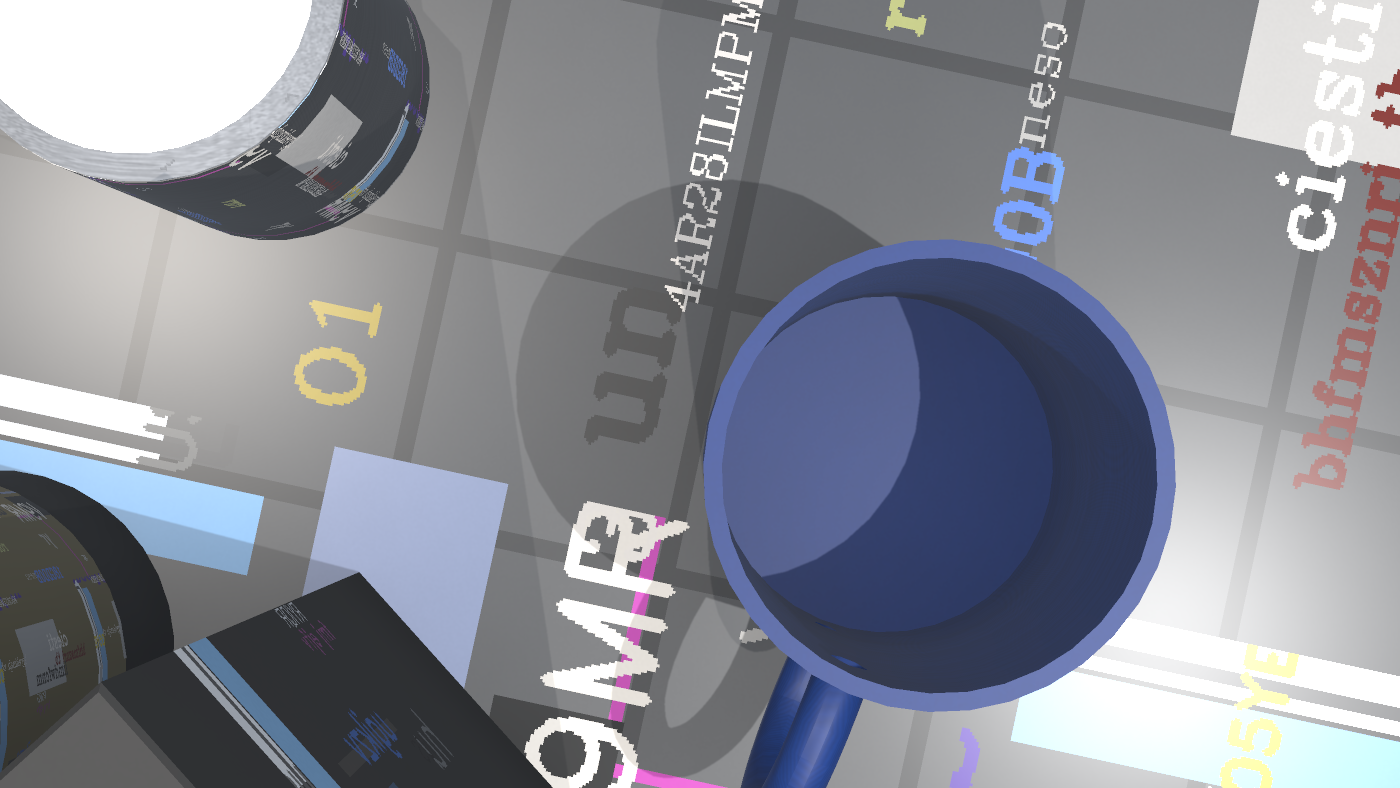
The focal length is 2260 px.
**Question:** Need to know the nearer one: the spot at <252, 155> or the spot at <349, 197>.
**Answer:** The spot at <252, 155>.

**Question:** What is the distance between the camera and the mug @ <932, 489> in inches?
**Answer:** 18.7 in.

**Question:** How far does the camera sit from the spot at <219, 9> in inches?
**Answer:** 14.1 in.

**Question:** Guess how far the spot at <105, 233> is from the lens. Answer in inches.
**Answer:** 18.9 in.

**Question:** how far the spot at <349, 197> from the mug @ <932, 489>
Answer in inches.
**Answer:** 5.3 in.

